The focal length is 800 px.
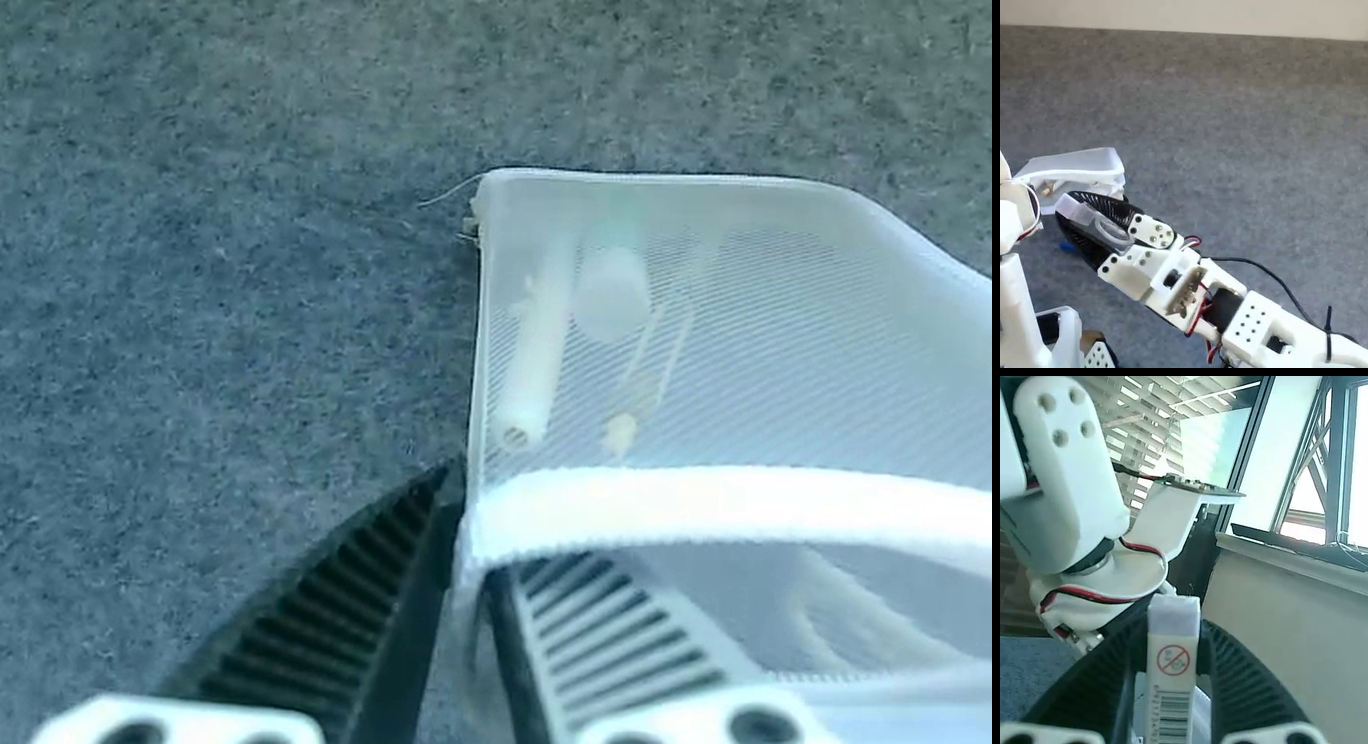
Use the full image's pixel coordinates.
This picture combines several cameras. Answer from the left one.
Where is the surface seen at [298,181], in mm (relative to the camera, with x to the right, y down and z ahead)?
(-72, -70, 293)

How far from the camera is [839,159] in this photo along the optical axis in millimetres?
290

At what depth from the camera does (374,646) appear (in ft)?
0.302

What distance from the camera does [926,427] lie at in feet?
0.760

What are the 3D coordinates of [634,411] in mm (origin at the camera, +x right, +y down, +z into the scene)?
(41, 12, 238)

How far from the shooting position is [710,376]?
243mm

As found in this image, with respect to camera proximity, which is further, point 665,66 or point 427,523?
point 665,66

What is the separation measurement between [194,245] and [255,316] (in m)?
0.036

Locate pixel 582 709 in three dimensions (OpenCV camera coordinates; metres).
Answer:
(0.009, 0.034, 0.082)

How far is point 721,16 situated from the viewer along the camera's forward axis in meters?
0.304

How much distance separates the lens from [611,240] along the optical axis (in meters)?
0.266

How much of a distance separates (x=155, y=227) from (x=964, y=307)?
0.895 feet

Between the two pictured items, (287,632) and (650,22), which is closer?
(287,632)

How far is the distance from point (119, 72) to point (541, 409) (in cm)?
21.1

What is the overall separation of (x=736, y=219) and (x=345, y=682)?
227 millimetres

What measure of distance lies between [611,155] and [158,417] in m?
0.184

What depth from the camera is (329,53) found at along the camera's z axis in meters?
0.303

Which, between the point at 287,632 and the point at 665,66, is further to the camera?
the point at 665,66

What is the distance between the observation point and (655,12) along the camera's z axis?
0.305 metres

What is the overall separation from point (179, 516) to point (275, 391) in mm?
51

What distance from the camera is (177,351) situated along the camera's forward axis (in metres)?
0.279
